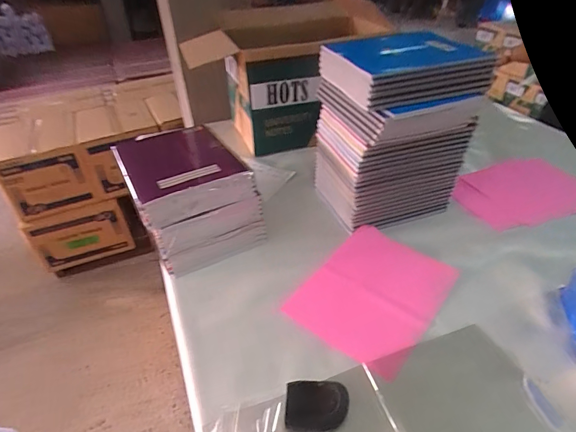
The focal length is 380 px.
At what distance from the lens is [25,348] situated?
4.603ft

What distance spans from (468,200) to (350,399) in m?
0.524

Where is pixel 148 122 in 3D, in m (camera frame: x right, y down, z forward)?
(-0.566, -0.379, 1.532)

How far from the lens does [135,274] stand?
1.671 metres

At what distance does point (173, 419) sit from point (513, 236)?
1162mm

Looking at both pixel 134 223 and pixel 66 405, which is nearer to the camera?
pixel 66 405

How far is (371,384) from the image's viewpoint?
1.677 feet

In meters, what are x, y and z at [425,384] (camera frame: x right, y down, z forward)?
(0.204, 0.249, 0.558)

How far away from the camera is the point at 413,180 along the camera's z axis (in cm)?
72.8

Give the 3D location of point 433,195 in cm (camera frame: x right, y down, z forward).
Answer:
(30.0, -4.2, 77.6)

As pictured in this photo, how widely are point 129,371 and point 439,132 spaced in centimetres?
134.4

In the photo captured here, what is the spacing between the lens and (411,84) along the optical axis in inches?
23.18

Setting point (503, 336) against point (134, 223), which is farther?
point (134, 223)

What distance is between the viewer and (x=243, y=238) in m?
0.744

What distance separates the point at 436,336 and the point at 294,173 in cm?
51.7

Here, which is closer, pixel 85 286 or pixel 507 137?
pixel 507 137

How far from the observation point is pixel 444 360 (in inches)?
22.49

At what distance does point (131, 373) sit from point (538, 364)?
1.321 meters

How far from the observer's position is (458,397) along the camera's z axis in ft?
1.791

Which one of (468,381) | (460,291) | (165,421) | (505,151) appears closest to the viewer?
(468,381)

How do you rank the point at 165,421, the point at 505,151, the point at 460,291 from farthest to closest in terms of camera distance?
the point at 165,421
the point at 505,151
the point at 460,291

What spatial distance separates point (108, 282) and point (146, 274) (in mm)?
164

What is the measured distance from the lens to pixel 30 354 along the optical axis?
139.5cm
